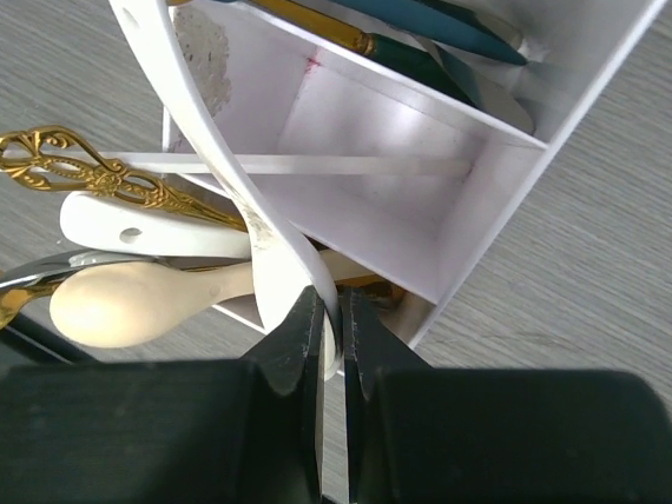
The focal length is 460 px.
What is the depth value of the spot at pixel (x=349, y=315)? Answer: Approximately 116 mm.
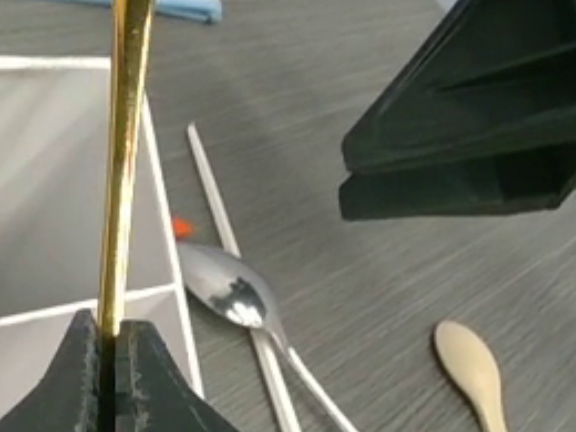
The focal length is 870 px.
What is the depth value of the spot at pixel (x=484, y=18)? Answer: Approximately 309 mm.
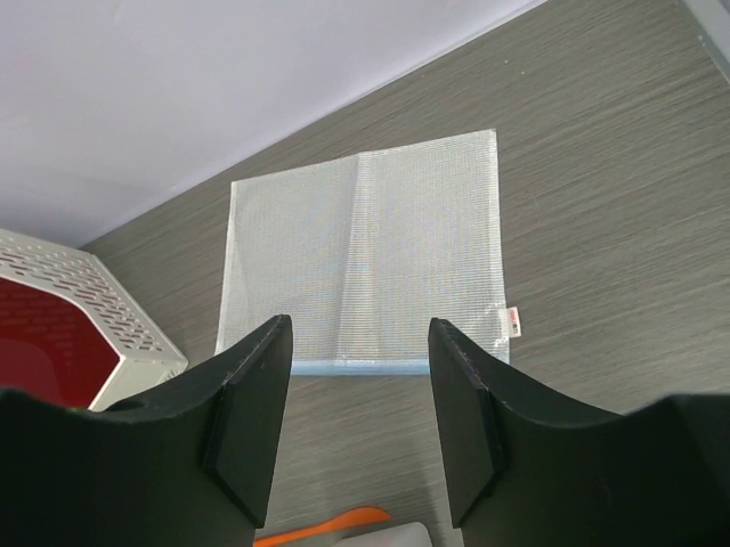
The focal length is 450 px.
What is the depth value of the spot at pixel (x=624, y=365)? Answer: Approximately 355 mm.
